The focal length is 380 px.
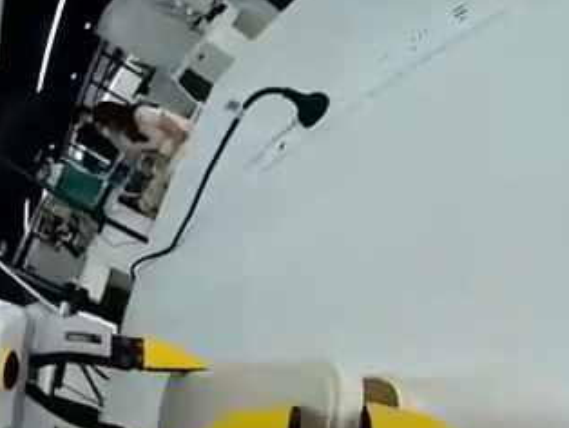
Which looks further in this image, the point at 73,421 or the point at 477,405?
the point at 73,421

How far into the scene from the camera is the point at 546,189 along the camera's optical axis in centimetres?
14.8

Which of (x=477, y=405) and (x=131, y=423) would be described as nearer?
(x=477, y=405)

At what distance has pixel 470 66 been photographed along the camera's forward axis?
230 millimetres

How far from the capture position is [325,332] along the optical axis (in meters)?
0.228

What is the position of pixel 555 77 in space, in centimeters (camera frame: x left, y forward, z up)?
(-14.9, 16.6, 8.0)

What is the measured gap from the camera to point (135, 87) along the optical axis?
5444mm

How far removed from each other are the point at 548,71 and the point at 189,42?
5.919 meters

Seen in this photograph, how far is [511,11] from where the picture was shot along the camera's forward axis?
0.711 ft

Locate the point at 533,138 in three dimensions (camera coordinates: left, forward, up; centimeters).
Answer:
(-12.7, 16.5, 4.1)

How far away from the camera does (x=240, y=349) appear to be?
0.298 meters

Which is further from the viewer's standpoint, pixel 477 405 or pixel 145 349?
pixel 145 349

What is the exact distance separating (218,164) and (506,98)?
47.4cm

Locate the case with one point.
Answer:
(265, 396)

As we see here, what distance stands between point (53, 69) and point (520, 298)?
6511 millimetres

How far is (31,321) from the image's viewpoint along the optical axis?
0.661 ft

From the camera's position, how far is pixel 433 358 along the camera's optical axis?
158mm

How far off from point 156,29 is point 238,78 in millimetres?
5333
